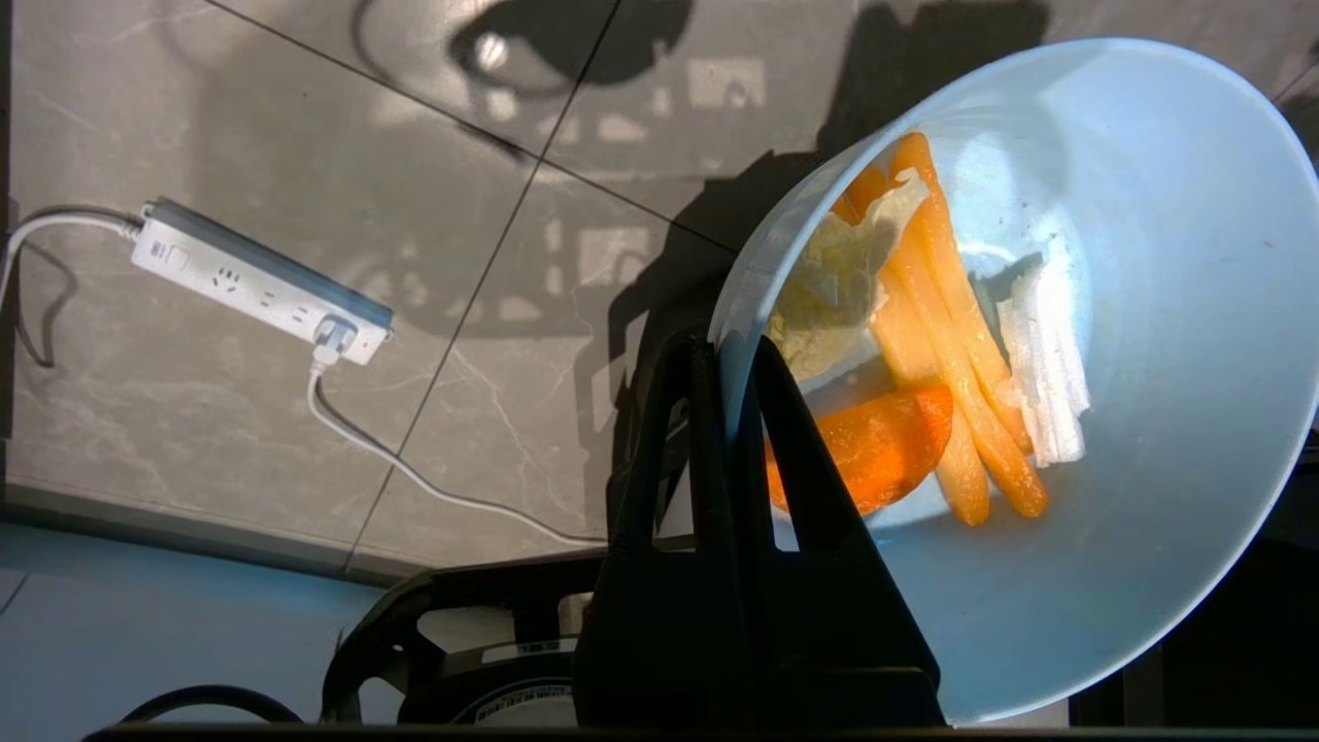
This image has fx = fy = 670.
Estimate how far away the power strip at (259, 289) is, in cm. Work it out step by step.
True size ≈ 6.2 cm
Edges: (248, 314), (276, 252)
Apparent size = √((276 − 248)² + (314 − 252)²) = 68 px
Distance = focal length × true size / apparent size = 670 × 6.2 / 68 = 61.1 cm
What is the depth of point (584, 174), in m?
0.605
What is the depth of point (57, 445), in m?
0.727
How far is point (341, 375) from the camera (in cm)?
71.2
